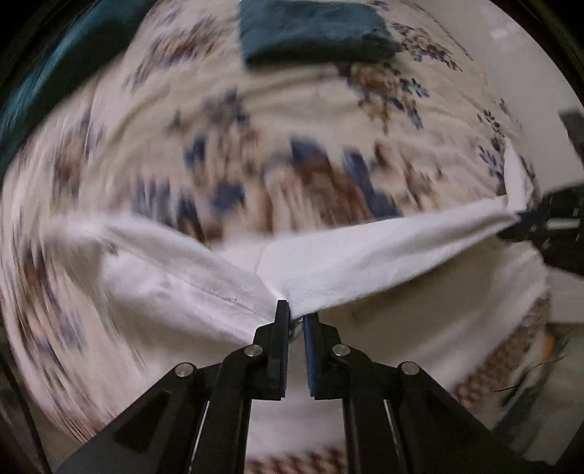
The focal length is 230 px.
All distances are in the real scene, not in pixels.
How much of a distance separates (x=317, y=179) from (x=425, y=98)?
377mm

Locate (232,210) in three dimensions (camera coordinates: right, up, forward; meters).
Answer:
(-0.093, 0.054, 0.322)

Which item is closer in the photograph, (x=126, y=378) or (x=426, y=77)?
(x=126, y=378)

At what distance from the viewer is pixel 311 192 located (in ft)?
1.090

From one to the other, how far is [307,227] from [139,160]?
332 mm

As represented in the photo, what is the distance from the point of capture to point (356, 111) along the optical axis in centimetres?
36.1

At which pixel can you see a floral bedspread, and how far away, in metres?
(292, 120), 0.346 metres

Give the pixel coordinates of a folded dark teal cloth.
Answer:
(314, 32)

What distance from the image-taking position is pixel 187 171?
32.2 cm

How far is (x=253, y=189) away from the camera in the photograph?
12.86 inches

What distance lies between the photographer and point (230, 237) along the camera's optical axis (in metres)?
0.315

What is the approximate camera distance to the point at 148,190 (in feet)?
1.027

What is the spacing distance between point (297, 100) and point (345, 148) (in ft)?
0.440

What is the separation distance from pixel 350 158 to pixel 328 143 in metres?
0.045

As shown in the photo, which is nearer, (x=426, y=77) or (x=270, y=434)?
(x=270, y=434)

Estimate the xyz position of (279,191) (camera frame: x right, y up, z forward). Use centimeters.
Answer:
(-2.5, 8.2, 32.9)

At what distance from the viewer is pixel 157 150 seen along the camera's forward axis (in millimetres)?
320

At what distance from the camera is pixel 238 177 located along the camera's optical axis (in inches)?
12.88
